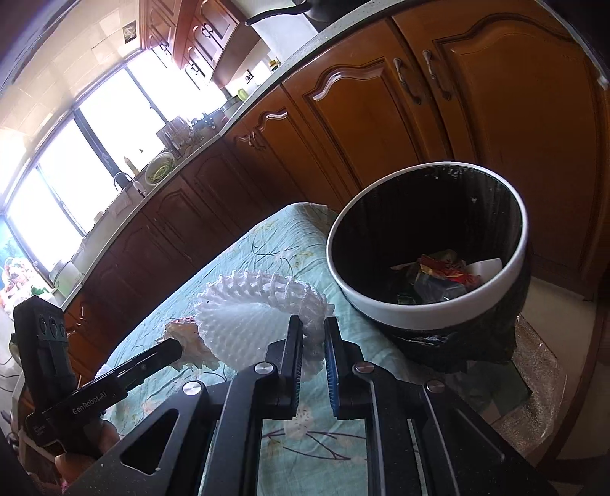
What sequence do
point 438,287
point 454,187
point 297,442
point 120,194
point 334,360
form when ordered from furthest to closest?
point 120,194 > point 454,187 > point 438,287 > point 297,442 > point 334,360

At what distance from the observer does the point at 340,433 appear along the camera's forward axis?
0.13 meters

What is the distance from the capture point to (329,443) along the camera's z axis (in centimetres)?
12.7

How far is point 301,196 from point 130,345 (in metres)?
1.04

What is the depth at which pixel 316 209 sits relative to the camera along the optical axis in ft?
1.51

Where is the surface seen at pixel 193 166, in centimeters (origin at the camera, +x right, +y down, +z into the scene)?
(-74.8, -61.2, 129.2)

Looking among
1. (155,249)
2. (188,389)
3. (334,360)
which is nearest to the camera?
(188,389)

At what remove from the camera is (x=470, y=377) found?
0.15 meters

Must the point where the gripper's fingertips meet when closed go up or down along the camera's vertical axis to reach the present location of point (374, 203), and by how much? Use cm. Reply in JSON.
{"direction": "up", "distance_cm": 10.7}

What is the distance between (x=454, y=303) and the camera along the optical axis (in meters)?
0.13

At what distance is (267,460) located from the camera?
13.4 cm

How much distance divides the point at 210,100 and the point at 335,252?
7.426ft

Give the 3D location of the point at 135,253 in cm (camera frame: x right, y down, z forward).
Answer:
(-113.8, -4.8, 122.4)

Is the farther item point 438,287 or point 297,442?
point 438,287

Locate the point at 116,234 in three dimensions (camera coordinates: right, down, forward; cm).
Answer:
(-123.7, -17.2, 112.4)

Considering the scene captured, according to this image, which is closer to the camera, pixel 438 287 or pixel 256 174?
pixel 438 287

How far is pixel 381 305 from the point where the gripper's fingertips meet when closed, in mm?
56

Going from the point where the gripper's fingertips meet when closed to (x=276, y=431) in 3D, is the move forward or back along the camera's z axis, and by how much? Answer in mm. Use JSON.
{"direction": "forward", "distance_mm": 23}

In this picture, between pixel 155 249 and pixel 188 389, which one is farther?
pixel 155 249

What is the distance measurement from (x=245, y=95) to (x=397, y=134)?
3.626ft

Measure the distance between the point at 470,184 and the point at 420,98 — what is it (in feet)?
0.97

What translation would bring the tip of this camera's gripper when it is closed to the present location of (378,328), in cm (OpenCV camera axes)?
(5.7, 2.0, 5.8)

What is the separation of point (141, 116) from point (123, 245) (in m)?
1.29

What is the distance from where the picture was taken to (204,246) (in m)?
1.48

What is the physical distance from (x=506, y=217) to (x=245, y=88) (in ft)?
4.87

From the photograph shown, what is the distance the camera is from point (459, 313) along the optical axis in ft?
0.43

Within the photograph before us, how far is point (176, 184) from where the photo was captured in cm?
126.7
